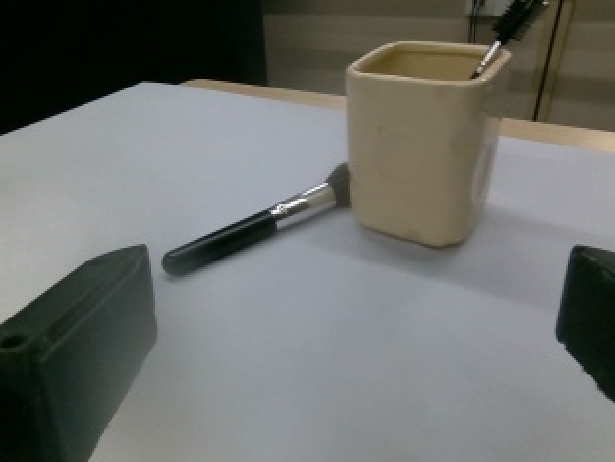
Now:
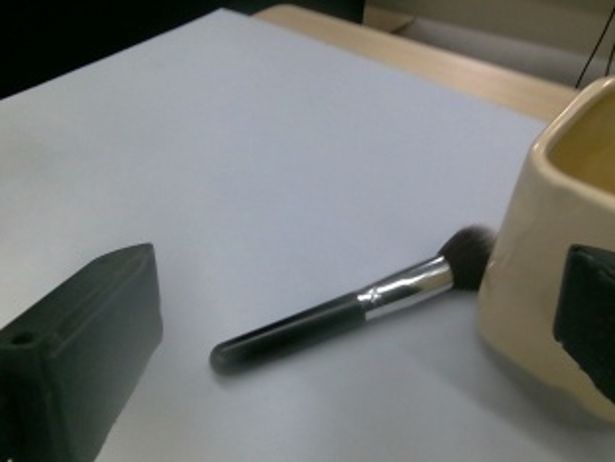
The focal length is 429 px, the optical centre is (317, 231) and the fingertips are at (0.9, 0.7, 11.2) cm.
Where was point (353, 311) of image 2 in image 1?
[267, 222]
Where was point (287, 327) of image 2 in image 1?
[219, 236]
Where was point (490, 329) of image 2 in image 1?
[364, 215]
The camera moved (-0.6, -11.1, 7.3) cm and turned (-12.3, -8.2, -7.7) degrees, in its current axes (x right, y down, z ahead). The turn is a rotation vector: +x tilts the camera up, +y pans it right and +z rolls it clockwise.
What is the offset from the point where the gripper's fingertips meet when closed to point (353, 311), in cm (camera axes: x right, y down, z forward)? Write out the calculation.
In image 1: (267, 222)
Lens distortion: small
With the camera's turn undone = (267, 222) rotated by (12.3, 8.2, 7.7) degrees = (336, 126)
Shift in y = 126 - 311 = -185 px
Pixels from centre = 126 - 231 = -105 px
Depth = (focal length * move down - pixels from centre * move ahead) / shift = (429 * (-11.1) - (-105) * 7.3) / (-185) = (-4761.9 - (-766.5)) / (-185) = -3995.4 / (-185) = 21.6 cm
Right of the camera = (x - centre x) * depth / focal length = (353 - 317) * 21.6 / 429 = 1.8 cm
Down from the camera = (y - centre y) * depth / focal length = (311 - 231) * 21.6 / 429 = 4.0 cm
Offset = (right, down, depth) - fingertips = (1.8, 4.0, 21.6) - (0.9, 0.7, 11.2) = (0.9, 3.3, 10.4) cm
Is that point where the fingertips would close? no
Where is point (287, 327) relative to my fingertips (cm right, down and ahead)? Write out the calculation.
In image 1: (219, 236)
Lens distortion: small
With the camera's turn undone = (219, 236) rotated by (12.3, 8.2, 7.7) degrees = (287, 135)
Shift in y = 135 - 327 = -192 px
Pixels from centre = 135 - 231 = -96 px
Depth = (focal length * move down - pixels from centre * move ahead) / shift = (429 * (-11.1) - (-96) * 7.3) / (-192) = (-4761.9 - (-700.8)) / (-192) = -4061.1 / (-192) = 21.2 cm
Right of the camera = (x - centre x) * depth / focal length = (287 - 317) * 21.2 / 429 = -1.5 cm
Down from the camera = (y - centre y) * depth / focal length = (327 - 231) * 21.2 / 429 = 4.7 cm
Offset = (right, down, depth) - fingertips = (-1.5, 4.7, 21.2) - (0.9, 0.7, 11.2) = (-2.4, 4.0, 10.0) cm
Is that point where the fingertips would close? no
